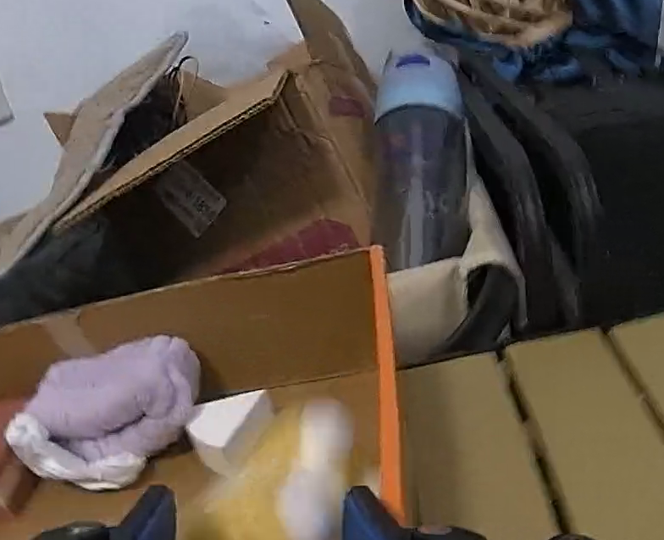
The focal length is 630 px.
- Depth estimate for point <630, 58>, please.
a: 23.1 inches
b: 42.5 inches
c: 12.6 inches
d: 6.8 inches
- a: 23.1 inches
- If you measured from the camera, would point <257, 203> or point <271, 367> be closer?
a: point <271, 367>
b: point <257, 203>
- a: point <271, 367>
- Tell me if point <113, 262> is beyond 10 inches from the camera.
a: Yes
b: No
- a: Yes
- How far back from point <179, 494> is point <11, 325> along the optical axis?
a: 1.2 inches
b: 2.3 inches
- b: 2.3 inches
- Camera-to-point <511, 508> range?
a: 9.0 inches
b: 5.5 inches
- a: 9.0 inches
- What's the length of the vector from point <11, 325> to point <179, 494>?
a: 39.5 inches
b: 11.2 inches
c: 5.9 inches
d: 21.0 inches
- c: 5.9 inches
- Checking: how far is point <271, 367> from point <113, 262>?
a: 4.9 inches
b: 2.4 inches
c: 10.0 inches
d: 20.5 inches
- a: 4.9 inches
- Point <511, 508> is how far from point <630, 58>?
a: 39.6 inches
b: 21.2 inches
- b: 21.2 inches
